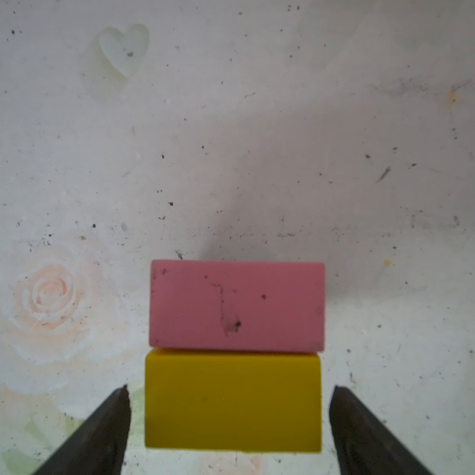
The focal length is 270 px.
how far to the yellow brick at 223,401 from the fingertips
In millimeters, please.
5 millimeters
